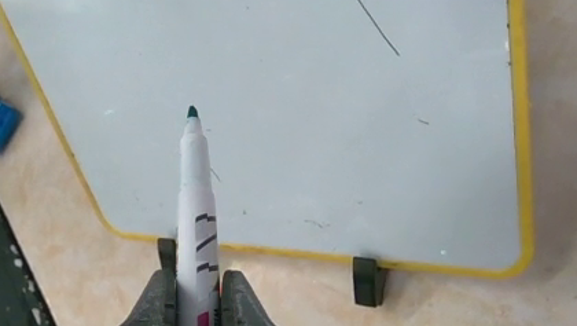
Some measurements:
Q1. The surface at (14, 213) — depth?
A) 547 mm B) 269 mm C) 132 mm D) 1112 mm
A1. A) 547 mm

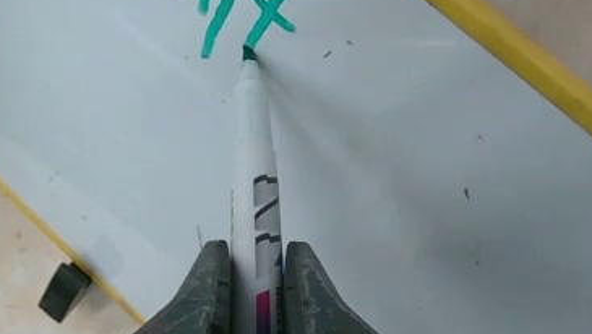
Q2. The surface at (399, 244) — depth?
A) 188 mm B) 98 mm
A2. A) 188 mm

